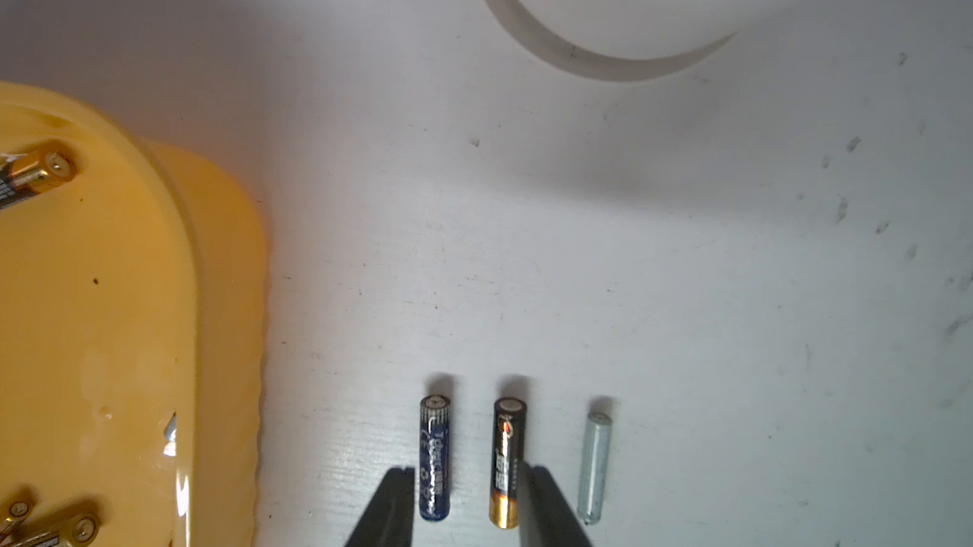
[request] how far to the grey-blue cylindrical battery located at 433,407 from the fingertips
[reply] I'd put it at 0.081 m.
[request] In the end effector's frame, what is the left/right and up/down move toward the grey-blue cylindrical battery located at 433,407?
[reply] It's 0.012 m to the left and 0.044 m down.
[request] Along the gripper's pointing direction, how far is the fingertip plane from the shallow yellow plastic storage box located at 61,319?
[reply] Approx. 0.087 m.
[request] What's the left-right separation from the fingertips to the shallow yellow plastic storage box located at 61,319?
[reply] It's 0.177 m to the left.
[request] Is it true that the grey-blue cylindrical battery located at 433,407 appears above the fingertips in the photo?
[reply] Yes.
